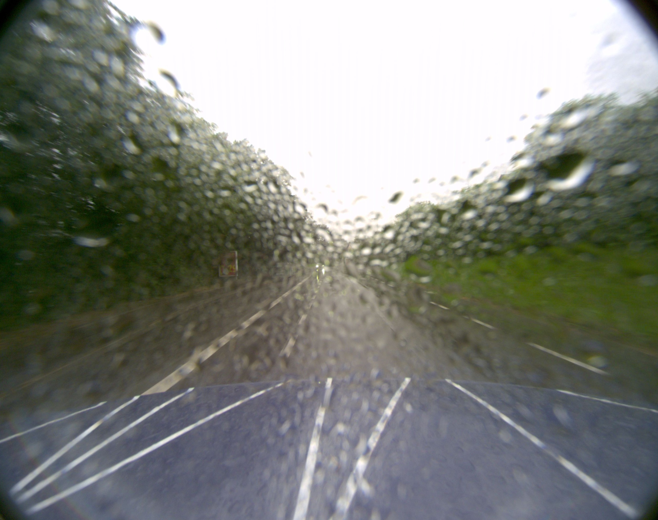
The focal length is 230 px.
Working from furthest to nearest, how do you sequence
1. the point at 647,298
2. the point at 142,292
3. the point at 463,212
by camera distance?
1. the point at 463,212
2. the point at 142,292
3. the point at 647,298

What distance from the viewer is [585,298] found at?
5.22 meters

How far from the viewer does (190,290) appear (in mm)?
11896

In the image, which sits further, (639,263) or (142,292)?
(142,292)

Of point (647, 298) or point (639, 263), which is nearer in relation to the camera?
point (647, 298)

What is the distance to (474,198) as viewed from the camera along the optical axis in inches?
437

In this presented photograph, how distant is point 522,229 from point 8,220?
14.7m

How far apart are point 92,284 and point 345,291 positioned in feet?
31.9

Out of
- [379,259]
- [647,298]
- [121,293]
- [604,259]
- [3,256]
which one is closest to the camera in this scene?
[647,298]

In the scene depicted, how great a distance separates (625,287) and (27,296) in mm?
13360

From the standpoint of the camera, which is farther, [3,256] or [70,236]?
[70,236]

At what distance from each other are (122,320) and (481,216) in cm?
1449

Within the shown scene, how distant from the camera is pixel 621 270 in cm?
528

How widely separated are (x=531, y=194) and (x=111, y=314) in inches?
564

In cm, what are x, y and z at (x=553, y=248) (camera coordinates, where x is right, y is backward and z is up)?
(794, -824, 49)

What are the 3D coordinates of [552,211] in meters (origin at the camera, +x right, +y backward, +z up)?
(6.93, -7.20, 1.60)

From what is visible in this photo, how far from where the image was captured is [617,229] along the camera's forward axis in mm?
5996

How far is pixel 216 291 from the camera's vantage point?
13.6 meters

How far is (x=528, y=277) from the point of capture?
726 cm

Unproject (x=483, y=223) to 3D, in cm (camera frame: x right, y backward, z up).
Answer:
(717, -1081, 183)

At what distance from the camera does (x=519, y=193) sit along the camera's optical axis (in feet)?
27.8

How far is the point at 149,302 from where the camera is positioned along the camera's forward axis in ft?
30.9

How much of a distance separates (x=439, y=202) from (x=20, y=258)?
18258 millimetres
